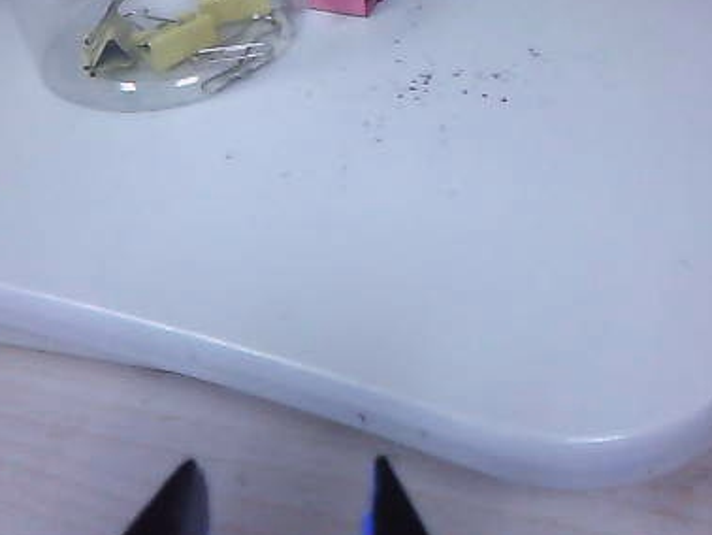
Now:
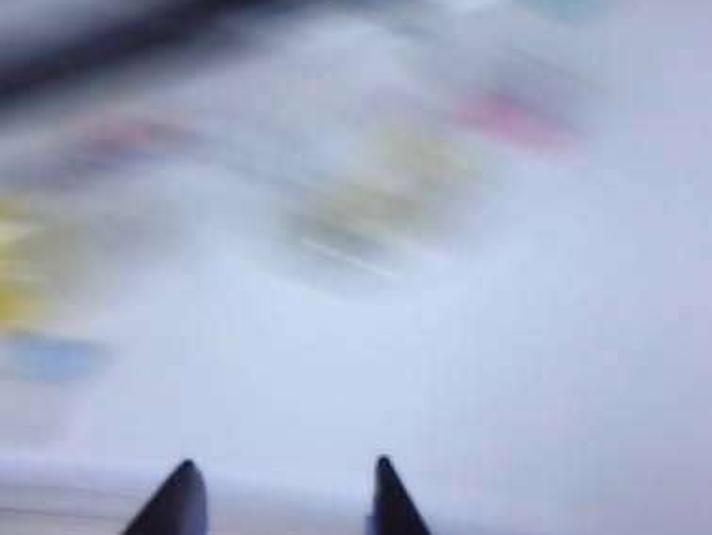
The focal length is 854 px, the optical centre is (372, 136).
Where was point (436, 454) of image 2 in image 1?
[169, 287]
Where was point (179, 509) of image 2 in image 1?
on the gripper
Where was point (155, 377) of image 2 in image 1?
out of view
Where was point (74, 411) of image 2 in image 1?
out of view
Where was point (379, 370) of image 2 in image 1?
[123, 196]
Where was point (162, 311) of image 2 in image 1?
out of view
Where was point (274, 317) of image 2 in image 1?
[11, 124]
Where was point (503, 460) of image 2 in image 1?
[240, 301]
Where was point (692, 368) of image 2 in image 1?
[443, 243]
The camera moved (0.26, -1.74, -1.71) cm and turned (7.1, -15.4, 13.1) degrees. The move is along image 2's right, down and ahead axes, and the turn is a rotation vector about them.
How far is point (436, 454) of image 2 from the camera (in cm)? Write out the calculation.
In image 1: (169, 287)
Lens distortion: small
Corrected for the turn = (169, 287) rotated by (-7.1, 15.4, -13.1) degrees = (450, 411)
Shift in y = 411 - 454 = -43 px
Pixels from centre = 411 - 136 = 275 px
Depth = (focal length · move down - pixels from centre · move ahead) / shift = (854 · (-1.74) - 275 · (-1.71)) / (-43) = (-1485.96 - (-470.25)) / (-43) = -1015.71 / (-43) = 23.6 cm
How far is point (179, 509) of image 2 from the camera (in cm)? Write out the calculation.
In image 1: it moves with the camera, so can't triangulate
Depth ≈ 8.5 cm
